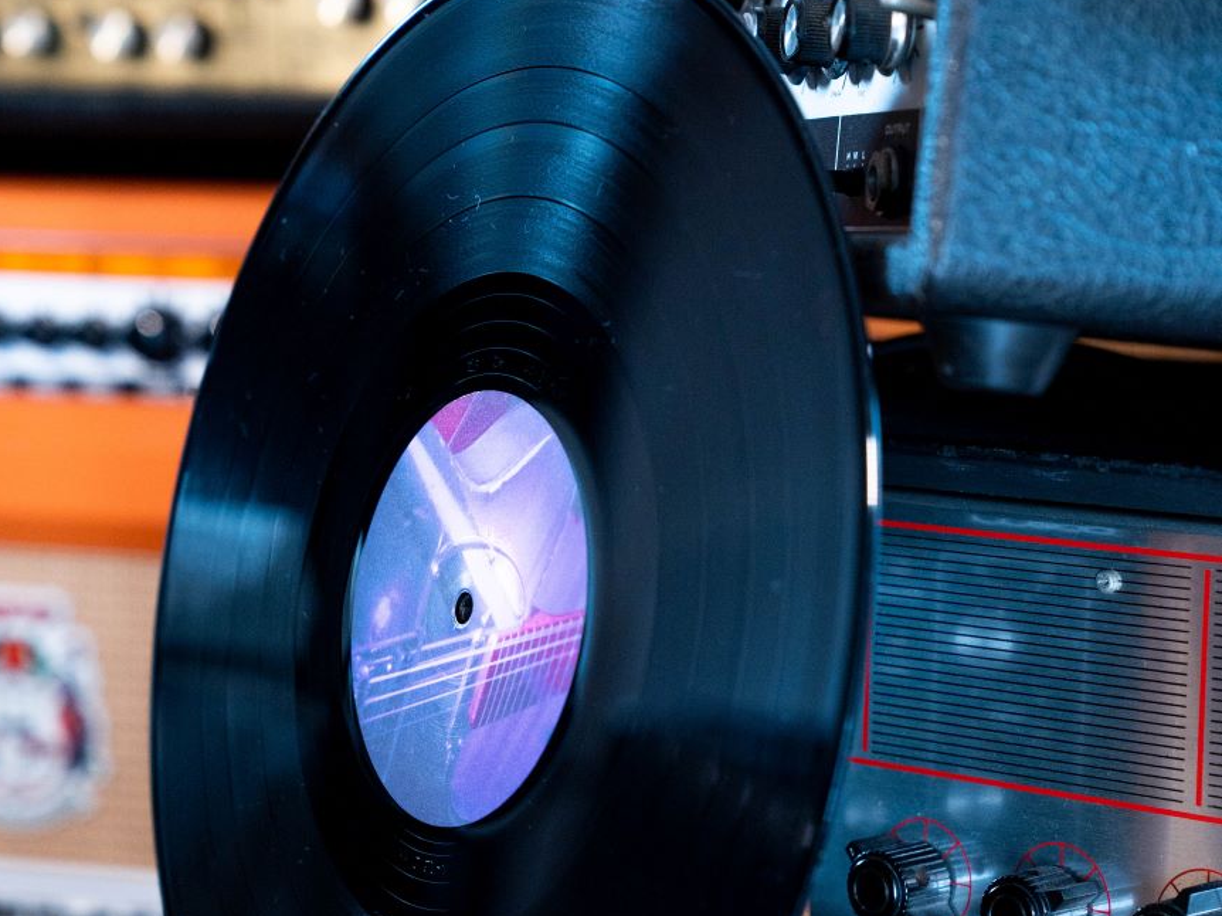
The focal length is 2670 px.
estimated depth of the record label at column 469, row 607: 62.2 cm
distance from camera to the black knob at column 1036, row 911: 63.0 cm
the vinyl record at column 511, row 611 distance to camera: 61.0 cm
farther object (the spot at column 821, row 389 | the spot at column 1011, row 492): The spot at column 1011, row 492
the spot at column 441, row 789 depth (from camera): 62.1 cm
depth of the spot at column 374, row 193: 66.5 cm
